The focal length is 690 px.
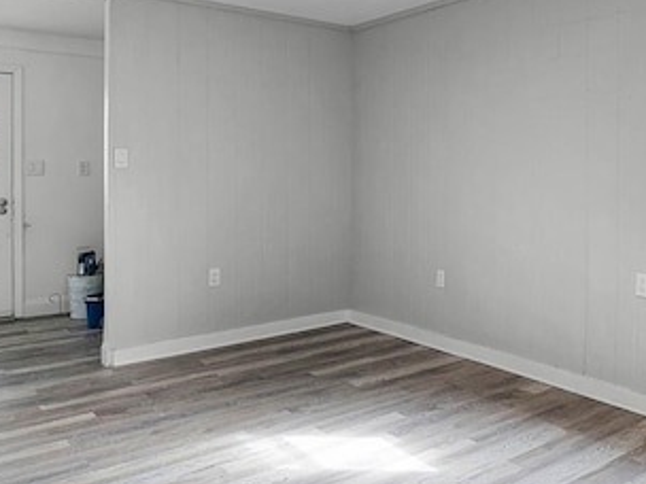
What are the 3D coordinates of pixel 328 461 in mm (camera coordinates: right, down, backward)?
(47, 972, -3211)

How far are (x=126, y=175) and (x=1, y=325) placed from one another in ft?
7.25

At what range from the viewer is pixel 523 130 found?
4.16 meters

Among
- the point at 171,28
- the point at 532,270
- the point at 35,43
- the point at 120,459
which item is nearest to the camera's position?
the point at 120,459

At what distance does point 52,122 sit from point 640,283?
17.5ft

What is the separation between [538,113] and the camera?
13.2 feet

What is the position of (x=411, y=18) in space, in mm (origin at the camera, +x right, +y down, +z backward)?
(669, -1700, -5076)

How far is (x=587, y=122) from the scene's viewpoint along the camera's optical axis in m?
3.69

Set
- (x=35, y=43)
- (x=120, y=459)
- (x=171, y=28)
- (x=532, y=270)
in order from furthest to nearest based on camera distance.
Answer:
1. (x=35, y=43)
2. (x=171, y=28)
3. (x=532, y=270)
4. (x=120, y=459)

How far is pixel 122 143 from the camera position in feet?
16.1

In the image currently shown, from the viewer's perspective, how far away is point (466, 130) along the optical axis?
4.64 m

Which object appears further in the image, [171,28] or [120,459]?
[171,28]

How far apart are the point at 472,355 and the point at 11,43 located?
4.73 metres

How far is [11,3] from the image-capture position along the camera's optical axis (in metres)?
5.46

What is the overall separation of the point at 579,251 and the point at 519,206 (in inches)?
21.9

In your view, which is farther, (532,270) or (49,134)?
(49,134)

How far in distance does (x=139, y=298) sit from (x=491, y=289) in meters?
2.40

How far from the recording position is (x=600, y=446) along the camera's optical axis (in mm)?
3117

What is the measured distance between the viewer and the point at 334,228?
5826 mm

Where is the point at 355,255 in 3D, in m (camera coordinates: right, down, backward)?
(0.30, 0.11, -5.88)

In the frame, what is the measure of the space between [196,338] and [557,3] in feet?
11.1

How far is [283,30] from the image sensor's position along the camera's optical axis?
17.8 ft

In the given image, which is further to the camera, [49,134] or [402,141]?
[49,134]
